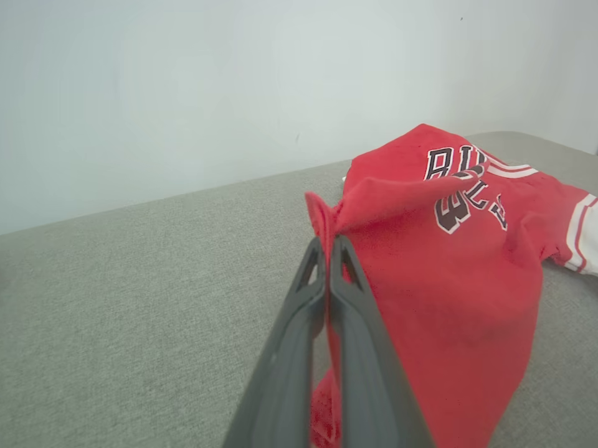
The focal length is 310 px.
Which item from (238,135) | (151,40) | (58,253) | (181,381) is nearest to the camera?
(181,381)

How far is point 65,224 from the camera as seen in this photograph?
1.205ft

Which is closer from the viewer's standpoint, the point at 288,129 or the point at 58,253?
the point at 58,253

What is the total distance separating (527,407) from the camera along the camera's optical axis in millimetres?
163

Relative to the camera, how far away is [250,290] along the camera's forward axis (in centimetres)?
24.3

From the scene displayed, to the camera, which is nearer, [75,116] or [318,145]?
[75,116]

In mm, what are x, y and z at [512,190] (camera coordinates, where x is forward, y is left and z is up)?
(327, -247, 40)

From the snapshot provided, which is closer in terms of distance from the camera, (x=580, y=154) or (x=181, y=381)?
(x=181, y=381)

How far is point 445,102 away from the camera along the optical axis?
707mm

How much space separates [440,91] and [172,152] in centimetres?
59.8

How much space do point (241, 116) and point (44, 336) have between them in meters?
0.444

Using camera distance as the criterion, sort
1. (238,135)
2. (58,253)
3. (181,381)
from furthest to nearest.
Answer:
1. (238,135)
2. (58,253)
3. (181,381)

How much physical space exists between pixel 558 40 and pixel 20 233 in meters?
1.203

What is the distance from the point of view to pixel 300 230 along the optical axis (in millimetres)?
309

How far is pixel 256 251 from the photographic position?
0.285 m

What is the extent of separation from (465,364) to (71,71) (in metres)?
0.588

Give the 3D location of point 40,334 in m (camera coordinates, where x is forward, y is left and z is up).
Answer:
(0.222, 0.187, -0.080)

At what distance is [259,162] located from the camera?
60.9 centimetres

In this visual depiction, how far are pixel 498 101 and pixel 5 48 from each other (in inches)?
39.07

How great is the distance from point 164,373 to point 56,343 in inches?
3.46

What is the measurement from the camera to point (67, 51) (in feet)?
1.428

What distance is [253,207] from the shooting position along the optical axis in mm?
360

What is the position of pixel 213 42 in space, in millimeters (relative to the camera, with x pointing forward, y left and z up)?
(495, 133, 288)
